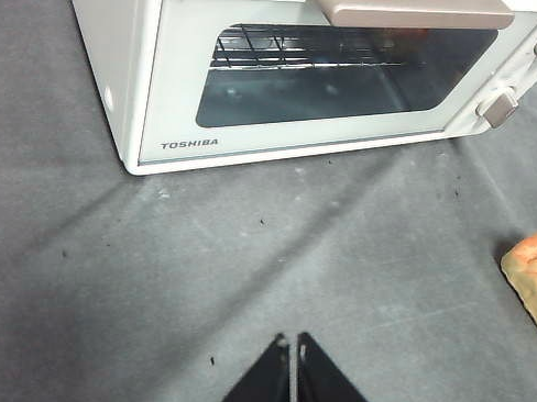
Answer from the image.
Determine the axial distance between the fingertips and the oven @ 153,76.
Roughly 17.0 centimetres.
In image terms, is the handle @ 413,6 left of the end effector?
No.
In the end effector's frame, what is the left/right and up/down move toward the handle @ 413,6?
Right by 6.4 centimetres, up by 9.0 centimetres.
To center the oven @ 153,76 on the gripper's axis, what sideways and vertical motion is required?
Left by 7.7 centimetres, up by 5.4 centimetres.
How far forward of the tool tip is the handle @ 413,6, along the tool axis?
Roughly 17.9 centimetres.
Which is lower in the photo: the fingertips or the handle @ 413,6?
The fingertips.
